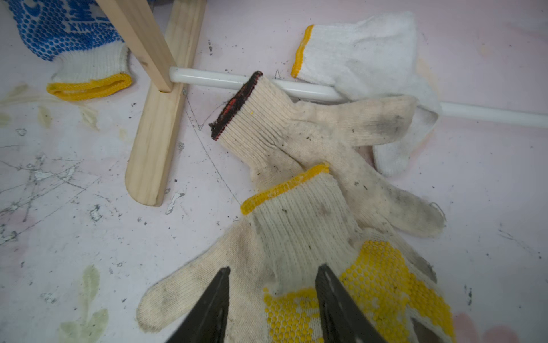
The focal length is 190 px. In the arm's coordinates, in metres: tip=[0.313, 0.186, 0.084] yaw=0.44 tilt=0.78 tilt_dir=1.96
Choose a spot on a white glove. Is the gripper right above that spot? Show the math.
White glove: at (362, 51)
Spot straight below the gripper: (270, 268)
Error right in the picture ~ 0.082 m
Error up in the picture ~ 0.168 m
Picture right, in the arm's axes = (cos(yaw), sin(yaw)) = (cos(0.44), sin(0.44)) = (0.905, 0.426)
Picture up, in the arm's axes = (-sin(yaw), cos(yaw)) = (-0.426, 0.905)
Move = error right * picture right + error up * picture up = 0.082 * (0.905, 0.426) + 0.168 * (-0.426, 0.905) = (0.003, 0.187) m
Goal = tip + move = (0.313, 0.186) + (0.003, 0.187) = (0.316, 0.373) m
Distance to move = sqrt(0.003**2 + 0.187**2) = 0.187 m
Lined up (within 0.02 m)? 0.187 >= 0.02, so no
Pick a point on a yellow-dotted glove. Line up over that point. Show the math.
Yellow-dotted glove: at (296, 237)
Spot straight below the gripper: (270, 268)
Error right in the picture ~ 0.017 m
Error up in the picture ~ 0.016 m
Picture right, in the arm's axes = (cos(yaw), sin(yaw)) = (cos(0.44), sin(0.44)) = (0.905, 0.426)
Picture up, in the arm's axes = (-sin(yaw), cos(yaw)) = (-0.426, 0.905)
Move = error right * picture right + error up * picture up = 0.017 * (0.905, 0.426) + 0.016 * (-0.426, 0.905) = (0.009, 0.022) m
Goal = tip + move = (0.313, 0.186) + (0.009, 0.022) = (0.322, 0.208) m
Distance to move = sqrt(0.009**2 + 0.022**2) = 0.024 m
Lined up before the move (within 0.02 m)? 0.024 >= 0.02, so no
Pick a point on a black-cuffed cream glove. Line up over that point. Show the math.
Black-cuffed cream glove: at (326, 142)
Spot straight below the gripper: (270, 268)
Error right in the picture ~ 0.044 m
Error up in the picture ~ 0.084 m
Picture right, in the arm's axes = (cos(yaw), sin(yaw)) = (cos(0.44), sin(0.44)) = (0.905, 0.426)
Picture up, in the arm's axes = (-sin(yaw), cos(yaw)) = (-0.426, 0.905)
Move = error right * picture right + error up * picture up = 0.044 * (0.905, 0.426) + 0.084 * (-0.426, 0.905) = (0.004, 0.095) m
Goal = tip + move = (0.313, 0.186) + (0.004, 0.095) = (0.317, 0.281) m
Distance to move = sqrt(0.004**2 + 0.095**2) = 0.095 m
Lined up before the move (within 0.02 m)? 0.095 >= 0.02, so no
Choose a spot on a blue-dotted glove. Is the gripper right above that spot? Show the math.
Blue-dotted glove: at (68, 33)
Spot straight below the gripper: (270, 268)
Error right in the picture ~ -0.210 m
Error up in the picture ~ 0.202 m
Picture right, in the arm's axes = (cos(yaw), sin(yaw)) = (cos(0.44), sin(0.44)) = (0.905, 0.426)
Picture up, in the arm's axes = (-sin(yaw), cos(yaw)) = (-0.426, 0.905)
Move = error right * picture right + error up * picture up = -0.210 * (0.905, 0.426) + 0.202 * (-0.426, 0.905) = (-0.276, 0.093) m
Goal = tip + move = (0.313, 0.186) + (-0.276, 0.093) = (0.037, 0.279) m
Distance to move = sqrt((-0.276)**2 + 0.093**2) = 0.291 m
Lined up (within 0.02 m)? 0.291 >= 0.02, so no
